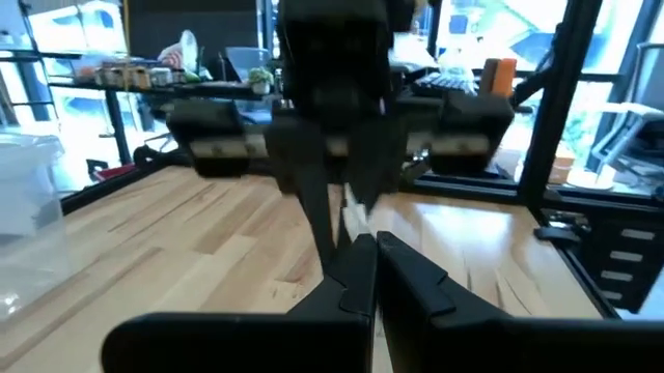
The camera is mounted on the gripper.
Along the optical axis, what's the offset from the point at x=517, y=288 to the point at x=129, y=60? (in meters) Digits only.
2.007

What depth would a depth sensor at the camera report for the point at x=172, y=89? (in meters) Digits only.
2.206

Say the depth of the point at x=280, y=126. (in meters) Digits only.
0.185

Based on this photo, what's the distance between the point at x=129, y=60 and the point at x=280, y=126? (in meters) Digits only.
2.815

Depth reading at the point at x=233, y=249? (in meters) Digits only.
0.462

